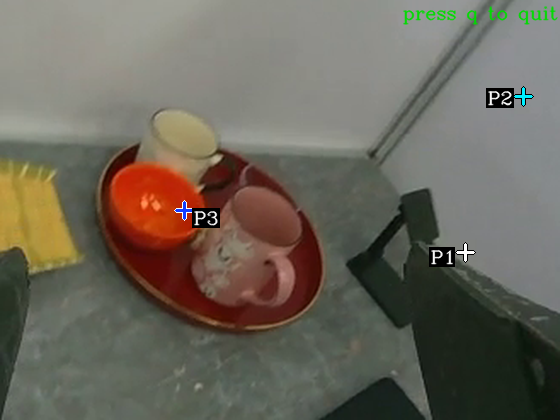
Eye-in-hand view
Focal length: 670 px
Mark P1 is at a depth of 107.3 cm.
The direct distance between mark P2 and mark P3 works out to 53.8 cm.
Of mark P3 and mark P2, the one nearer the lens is mark P3.
